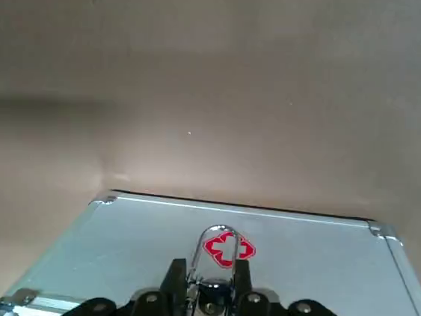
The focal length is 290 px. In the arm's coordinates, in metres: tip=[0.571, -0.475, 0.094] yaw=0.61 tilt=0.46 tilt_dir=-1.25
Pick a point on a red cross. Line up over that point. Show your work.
Red cross: at (247, 249)
Spot straight below the gripper: (211, 275)
Offset right in the image ≈ 0.016 m
Offset up in the image ≈ -0.017 m (measured in the arm's xy plane; from this camera angle, the point appears above the landing spot)
Image right, in the arm's axes = (cos(yaw), sin(yaw)) = (cos(0.61), sin(0.61)) = (0.820, 0.573)
Image up, in the arm's axes = (-sin(yaw), cos(yaw)) = (-0.573, 0.820)
Move = offset right · image right + offset up · image up = 0.016 · (0.820, 0.573) + (-0.017) · (-0.573, 0.820) = (0.023, -0.005) m
Goal = tip + move = (0.571, -0.475) + (0.023, -0.005) = (0.594, -0.480) m
Distance to move = √(0.023² + (-0.005)²) = 0.024 m
Lined up before moving (within 0.02 m)? 0.024 ≥ 0.02, so no
